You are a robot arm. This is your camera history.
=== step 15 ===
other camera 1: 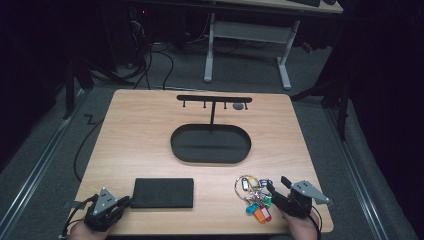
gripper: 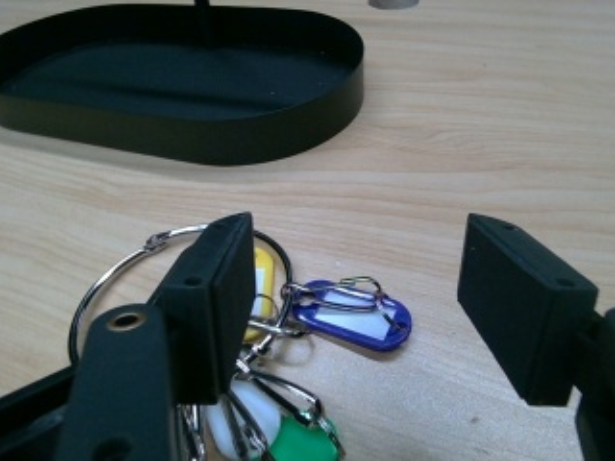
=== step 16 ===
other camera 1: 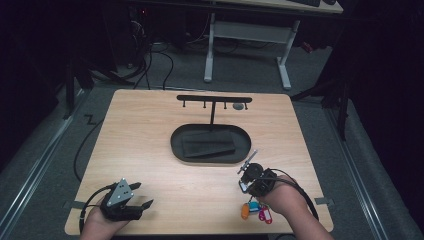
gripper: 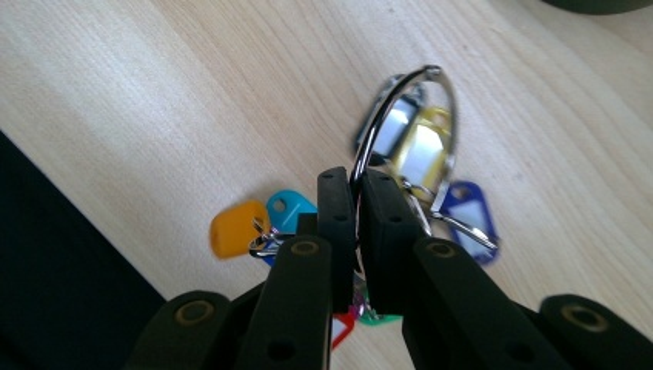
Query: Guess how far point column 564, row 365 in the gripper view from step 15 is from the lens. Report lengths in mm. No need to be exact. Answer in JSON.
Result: {"estimate_mm": 72}
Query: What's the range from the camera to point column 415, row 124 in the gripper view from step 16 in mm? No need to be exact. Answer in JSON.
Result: {"estimate_mm": 164}
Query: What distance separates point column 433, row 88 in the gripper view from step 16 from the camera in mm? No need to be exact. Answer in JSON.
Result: {"estimate_mm": 165}
